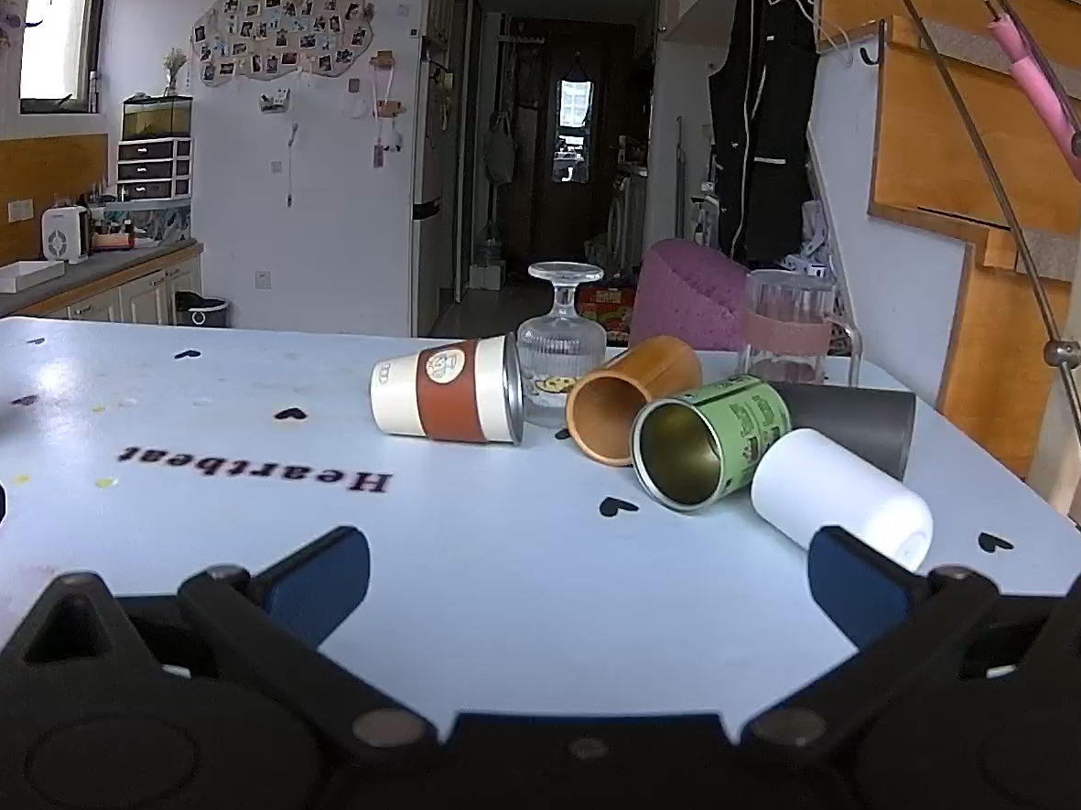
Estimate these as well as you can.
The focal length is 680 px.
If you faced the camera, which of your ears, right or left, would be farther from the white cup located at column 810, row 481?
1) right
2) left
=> 1) right
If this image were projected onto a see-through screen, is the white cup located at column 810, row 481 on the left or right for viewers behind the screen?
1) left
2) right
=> 1) left
